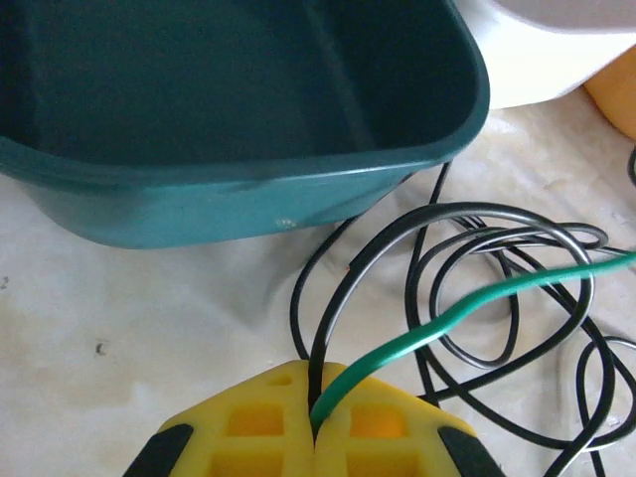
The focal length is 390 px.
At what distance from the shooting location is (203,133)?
16.3 cm

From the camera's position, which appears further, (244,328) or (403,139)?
(403,139)

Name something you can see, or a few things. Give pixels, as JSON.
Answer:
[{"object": "green cable", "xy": [447, 314]}, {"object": "black cable", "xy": [338, 303]}]

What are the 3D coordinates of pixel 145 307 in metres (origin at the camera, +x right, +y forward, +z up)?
(-0.056, 0.132, -0.022)

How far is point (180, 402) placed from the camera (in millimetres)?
123

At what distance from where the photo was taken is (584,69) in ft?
0.692

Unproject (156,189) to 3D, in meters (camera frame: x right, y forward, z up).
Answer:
(-0.032, 0.081, 0.011)

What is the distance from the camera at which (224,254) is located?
0.486ft

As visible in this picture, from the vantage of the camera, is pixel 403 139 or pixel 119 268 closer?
pixel 119 268

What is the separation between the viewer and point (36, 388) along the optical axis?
0.113 m

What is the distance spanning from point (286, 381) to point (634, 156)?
0.971ft

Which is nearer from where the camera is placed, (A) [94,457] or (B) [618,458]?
(A) [94,457]

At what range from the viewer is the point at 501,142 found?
228mm

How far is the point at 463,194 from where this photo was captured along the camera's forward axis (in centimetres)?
20.1

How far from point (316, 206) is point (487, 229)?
8.4 cm

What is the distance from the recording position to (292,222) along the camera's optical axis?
0.452 ft

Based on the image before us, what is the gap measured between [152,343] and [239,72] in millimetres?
127

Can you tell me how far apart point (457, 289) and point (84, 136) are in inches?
6.52
